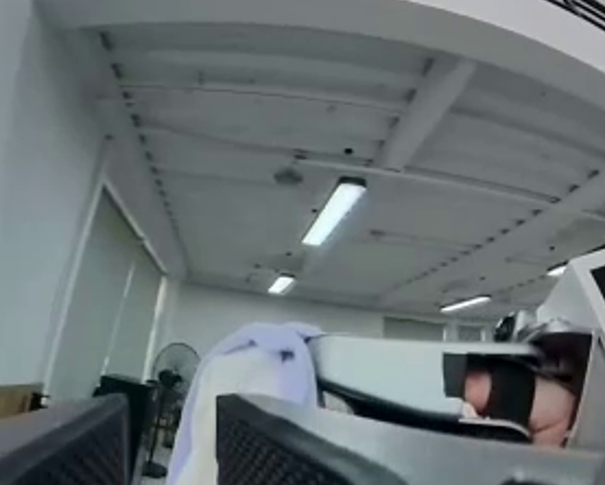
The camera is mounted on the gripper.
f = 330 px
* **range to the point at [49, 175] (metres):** 1.3
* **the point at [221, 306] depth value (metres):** 4.8
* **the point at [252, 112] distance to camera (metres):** 2.1
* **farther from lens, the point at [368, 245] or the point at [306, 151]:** point at [368, 245]
